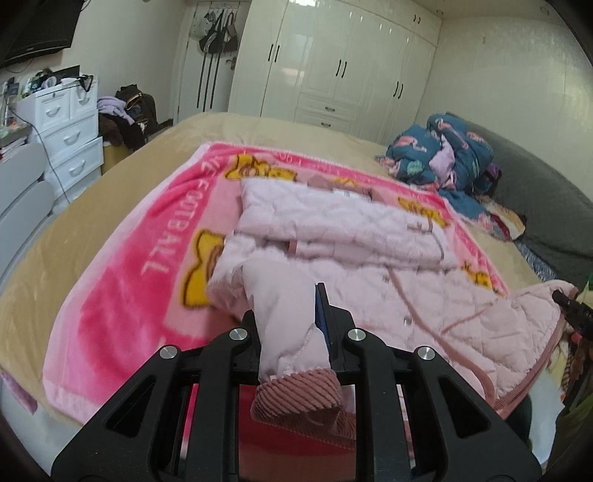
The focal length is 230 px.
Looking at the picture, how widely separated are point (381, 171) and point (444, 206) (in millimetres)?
388

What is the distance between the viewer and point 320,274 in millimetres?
350

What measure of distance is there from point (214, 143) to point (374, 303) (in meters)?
0.782

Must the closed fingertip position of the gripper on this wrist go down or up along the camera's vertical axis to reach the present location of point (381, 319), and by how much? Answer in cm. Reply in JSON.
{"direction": "down", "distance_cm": 8.5}

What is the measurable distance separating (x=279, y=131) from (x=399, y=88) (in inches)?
84.83

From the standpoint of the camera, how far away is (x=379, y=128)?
262.8 cm

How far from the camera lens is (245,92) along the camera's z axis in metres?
2.221

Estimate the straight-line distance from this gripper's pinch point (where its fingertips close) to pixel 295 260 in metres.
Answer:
0.236

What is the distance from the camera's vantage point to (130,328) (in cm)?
21.3

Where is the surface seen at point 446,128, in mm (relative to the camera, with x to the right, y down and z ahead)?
(966, -693, 1111)

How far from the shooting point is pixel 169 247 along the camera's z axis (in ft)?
1.128

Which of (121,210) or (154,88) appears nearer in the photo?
(121,210)

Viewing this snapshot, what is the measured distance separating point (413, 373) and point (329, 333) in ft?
0.119

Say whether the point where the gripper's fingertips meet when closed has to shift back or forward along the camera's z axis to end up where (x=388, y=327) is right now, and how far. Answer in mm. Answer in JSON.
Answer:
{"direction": "forward", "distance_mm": 154}

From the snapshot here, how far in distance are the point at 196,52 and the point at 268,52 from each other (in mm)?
1207

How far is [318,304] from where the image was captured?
0.100 metres

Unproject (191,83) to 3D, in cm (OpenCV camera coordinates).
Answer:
(-150.1, -218.5, 247.2)

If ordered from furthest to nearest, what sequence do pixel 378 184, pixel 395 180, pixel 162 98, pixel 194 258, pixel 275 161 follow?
pixel 162 98
pixel 395 180
pixel 378 184
pixel 275 161
pixel 194 258

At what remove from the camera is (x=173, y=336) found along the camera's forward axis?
0.753 feet

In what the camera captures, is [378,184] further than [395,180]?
No

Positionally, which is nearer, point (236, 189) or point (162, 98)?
point (236, 189)

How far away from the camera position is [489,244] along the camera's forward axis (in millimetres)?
749

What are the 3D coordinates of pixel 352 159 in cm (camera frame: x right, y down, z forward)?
(29.8, -41.0, 114.8)

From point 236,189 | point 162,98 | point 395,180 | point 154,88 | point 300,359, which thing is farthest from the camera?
point 162,98

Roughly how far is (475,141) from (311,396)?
155.0 cm

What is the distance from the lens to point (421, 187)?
3.247 ft

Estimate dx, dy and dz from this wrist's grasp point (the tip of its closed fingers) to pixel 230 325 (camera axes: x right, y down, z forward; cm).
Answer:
(-8.4, 8.1, 13.9)
